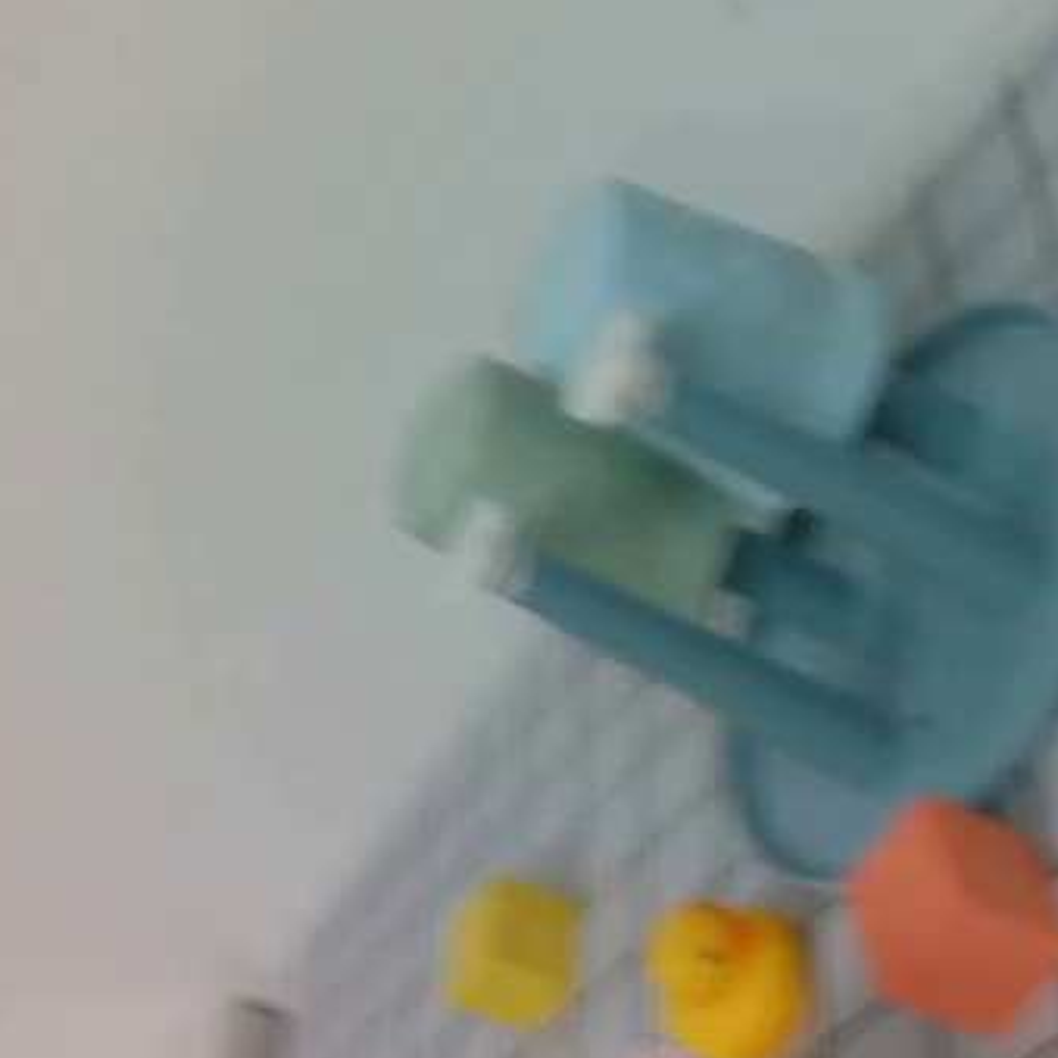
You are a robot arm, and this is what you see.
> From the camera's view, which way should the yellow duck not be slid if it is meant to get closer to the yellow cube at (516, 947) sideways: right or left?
Right.
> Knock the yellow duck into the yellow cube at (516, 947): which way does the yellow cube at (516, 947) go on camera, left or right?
Left.
